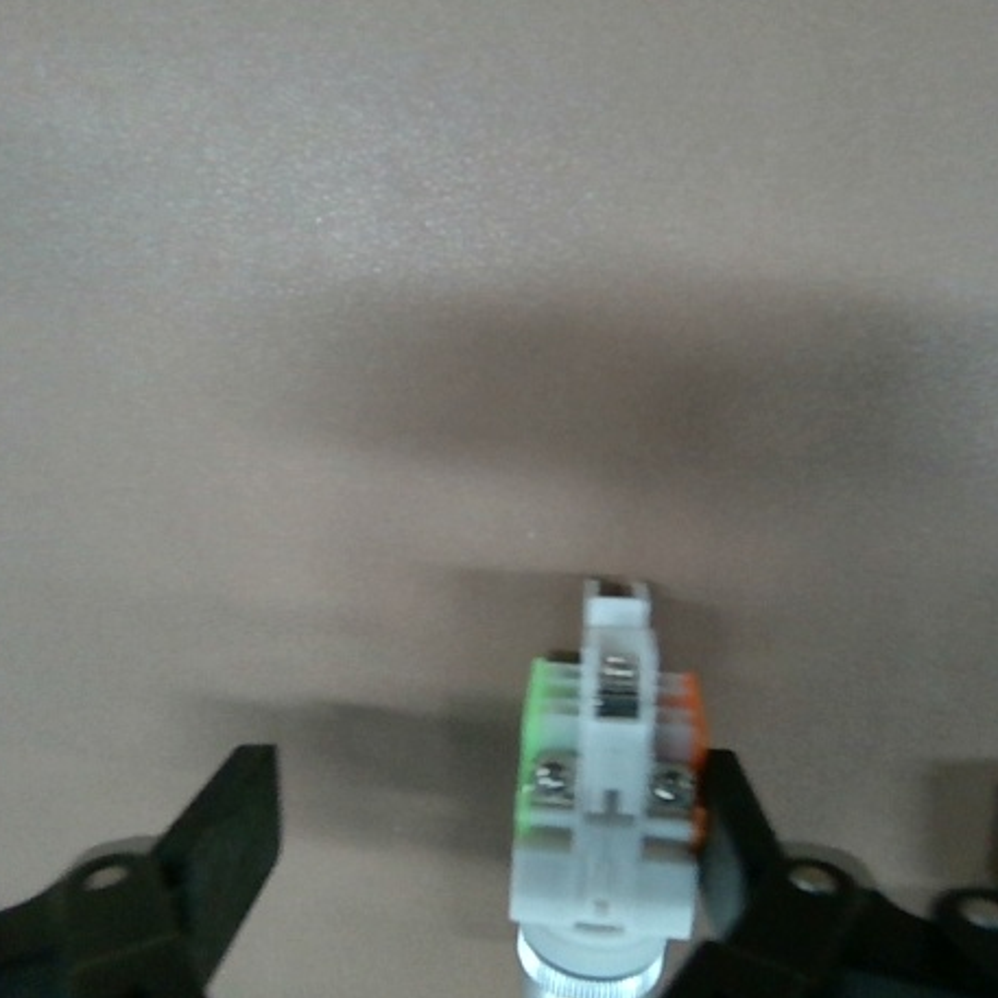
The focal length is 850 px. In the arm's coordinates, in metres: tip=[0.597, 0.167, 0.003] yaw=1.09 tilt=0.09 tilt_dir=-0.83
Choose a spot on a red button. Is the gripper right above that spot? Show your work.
Red button: at (606, 798)
Going straight down, the gripper lands at: (488, 782)
Gap right in the image ≈ 0.022 m
Gap up in the image ≈ 0.016 m
Image right, in the arm's axes = (cos(yaw), sin(yaw)) = (cos(1.09), sin(1.09)) = (0.462, 0.887)
Image up, in the arm's axes = (-sin(yaw), cos(yaw)) = (-0.887, 0.462)
Move = gap right * image right + gap up * image up = 0.022 * (0.462, 0.887) + 0.016 * (-0.887, 0.462) = (-0.004, 0.027) m
Target = tip + move = (0.597, 0.167) + (-0.004, 0.027) = (0.593, 0.194) m
Distance to move = sqrt((-0.004)^2 + 0.027^2) = 0.027 m
Lined up (within 0.02 m)? 0.027 >= 0.02, so no
